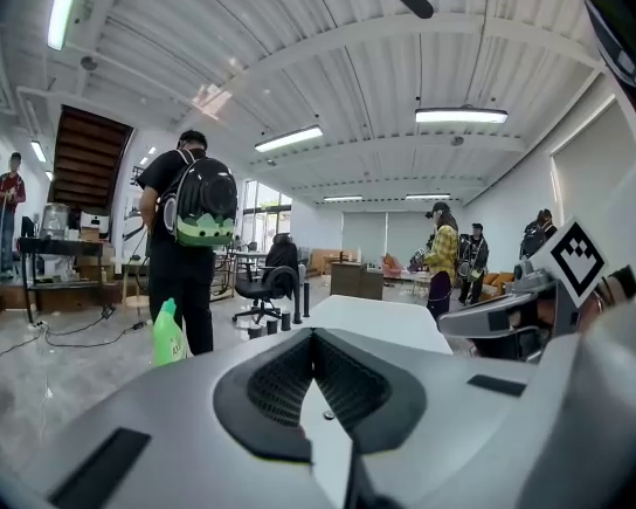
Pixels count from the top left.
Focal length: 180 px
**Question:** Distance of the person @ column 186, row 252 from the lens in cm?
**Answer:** The camera is 79.5 cm from the person @ column 186, row 252.

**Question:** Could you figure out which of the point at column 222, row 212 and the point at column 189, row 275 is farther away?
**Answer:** I'd go with the point at column 189, row 275.

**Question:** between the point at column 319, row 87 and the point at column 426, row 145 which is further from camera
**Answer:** Looks like the point at column 426, row 145.

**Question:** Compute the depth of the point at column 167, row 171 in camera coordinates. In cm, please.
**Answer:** Around 63.2 cm.

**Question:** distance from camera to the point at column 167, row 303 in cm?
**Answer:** I'd estimate 30.5 cm.

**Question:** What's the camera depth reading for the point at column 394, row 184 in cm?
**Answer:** Looks like 414.2 cm.

